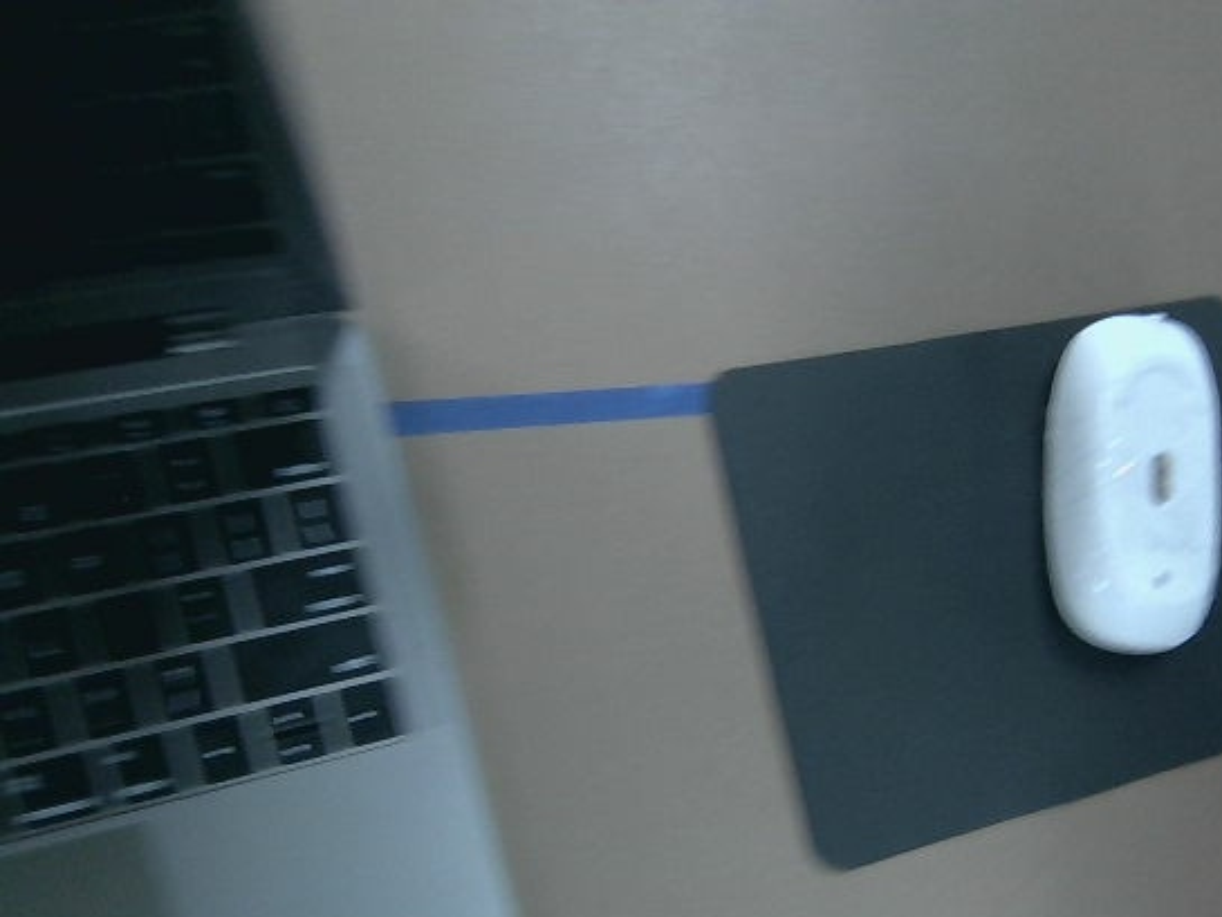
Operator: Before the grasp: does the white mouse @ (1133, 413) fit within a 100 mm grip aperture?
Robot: yes
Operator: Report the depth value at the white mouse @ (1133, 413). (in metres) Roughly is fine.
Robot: approximately 0.33 m
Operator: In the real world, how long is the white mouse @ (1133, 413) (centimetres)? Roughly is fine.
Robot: approximately 11 cm
